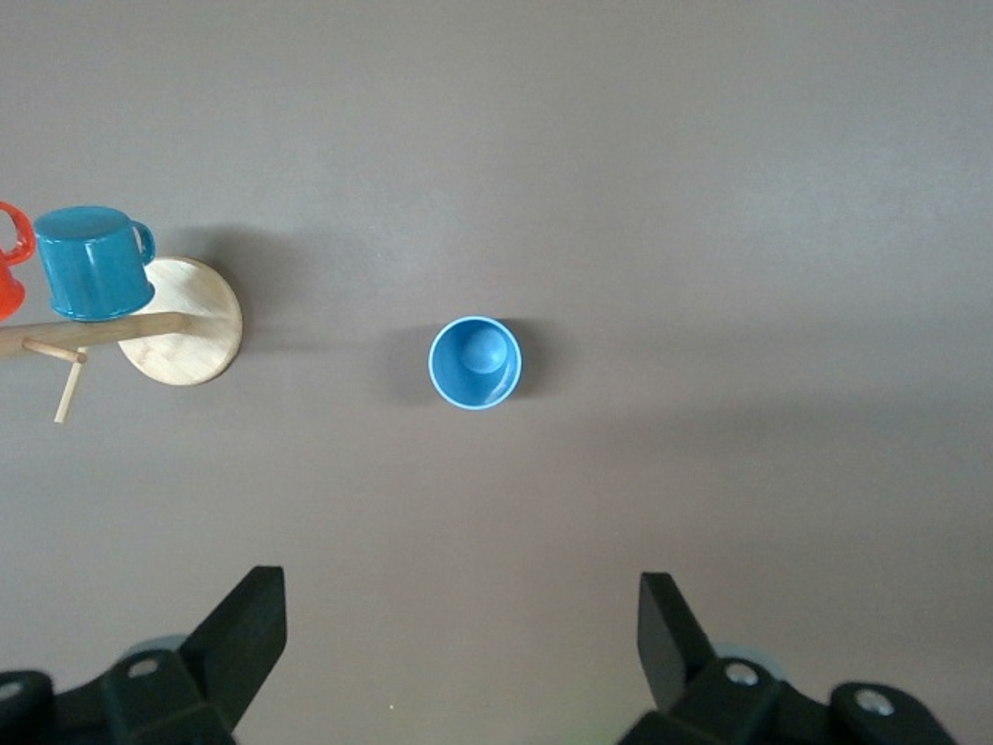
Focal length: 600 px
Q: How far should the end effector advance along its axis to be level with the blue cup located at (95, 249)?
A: 30 cm
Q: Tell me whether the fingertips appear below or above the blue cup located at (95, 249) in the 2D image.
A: below
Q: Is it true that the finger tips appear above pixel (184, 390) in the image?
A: nope
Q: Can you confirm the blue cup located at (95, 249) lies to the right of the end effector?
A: nope
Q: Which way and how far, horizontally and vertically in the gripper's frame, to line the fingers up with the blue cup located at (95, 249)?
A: left: 30 cm, then up: 14 cm
